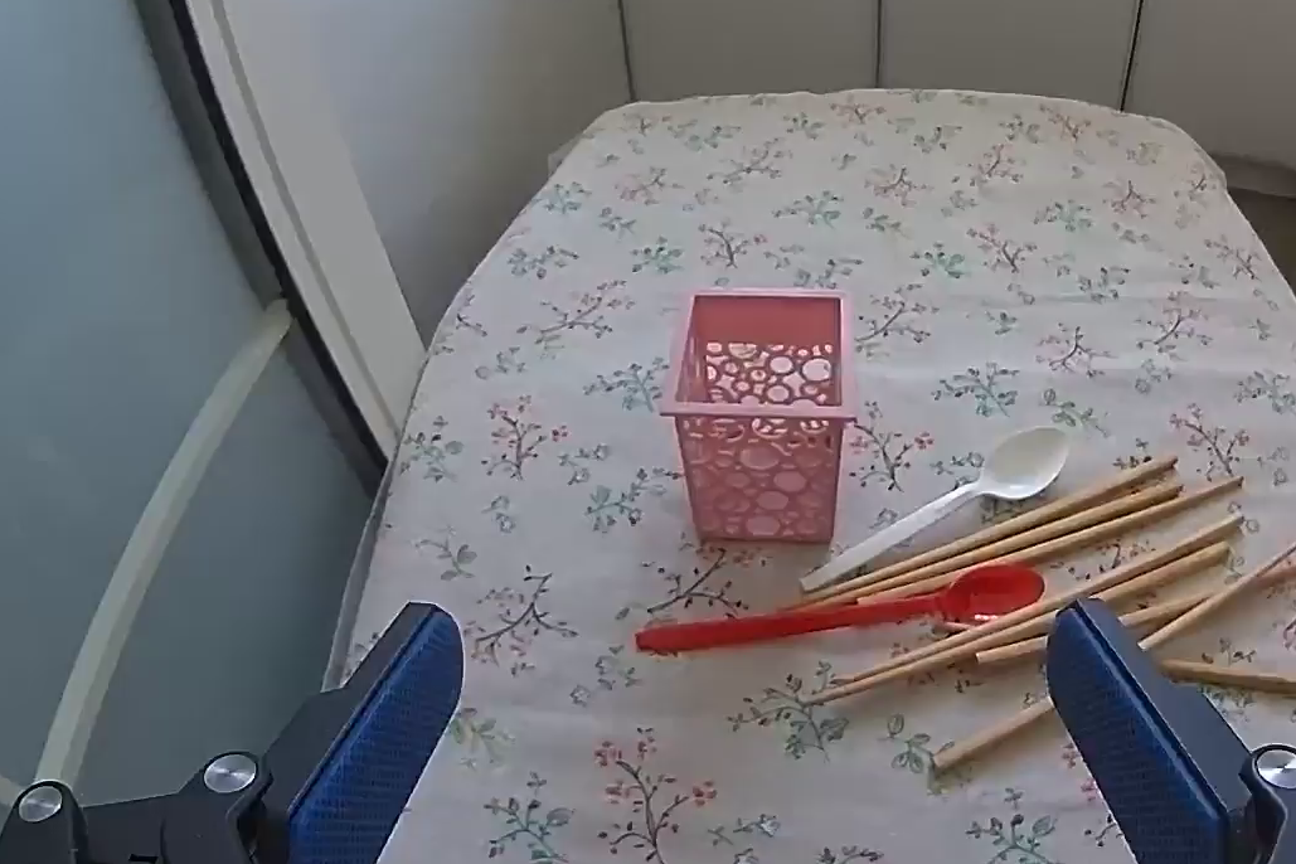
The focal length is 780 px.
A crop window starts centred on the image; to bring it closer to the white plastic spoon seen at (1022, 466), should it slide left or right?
right
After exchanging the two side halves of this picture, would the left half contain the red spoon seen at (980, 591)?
yes
